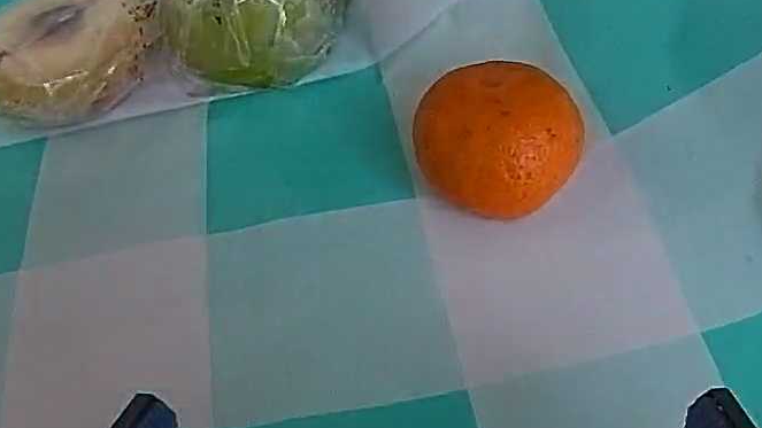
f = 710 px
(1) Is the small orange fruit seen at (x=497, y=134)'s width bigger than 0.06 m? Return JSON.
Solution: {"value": false}
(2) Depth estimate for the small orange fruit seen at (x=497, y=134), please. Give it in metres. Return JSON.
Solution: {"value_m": 0.162}
